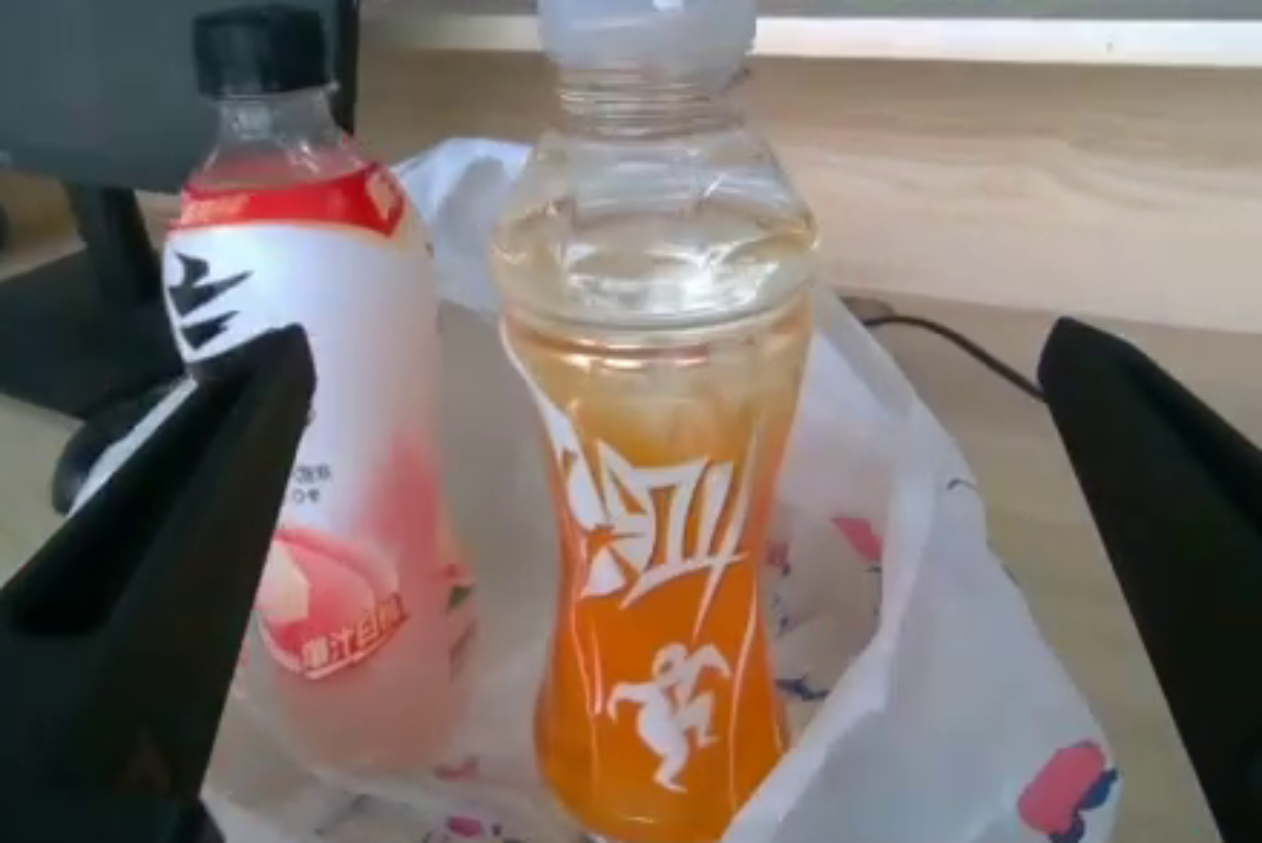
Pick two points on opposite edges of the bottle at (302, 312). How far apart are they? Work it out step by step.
True size: about 20.1 cm
Endpoints: (252, 9), (379, 770)
Size in the image = sqrt((379 - 252)^2 + (770 - 9)^2) = 772 px
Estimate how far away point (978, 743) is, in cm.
20.6
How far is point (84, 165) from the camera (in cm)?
50.8
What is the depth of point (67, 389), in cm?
51.4
